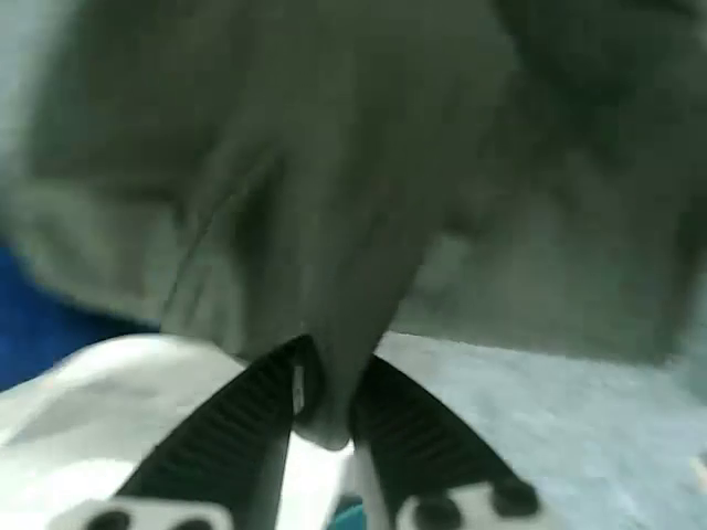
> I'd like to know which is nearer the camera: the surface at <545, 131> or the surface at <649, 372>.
Looking at the surface at <545, 131> and the surface at <649, 372>, what sits nearer the lens is the surface at <545, 131>.
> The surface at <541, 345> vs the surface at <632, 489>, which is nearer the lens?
In the comparison between the surface at <541, 345> and the surface at <632, 489>, the closer to the camera is the surface at <541, 345>.
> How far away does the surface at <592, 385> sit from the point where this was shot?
The distance from the camera to the surface at <592, 385> comes out to 22.2 centimeters.
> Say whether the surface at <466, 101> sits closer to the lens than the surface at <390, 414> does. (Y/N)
N
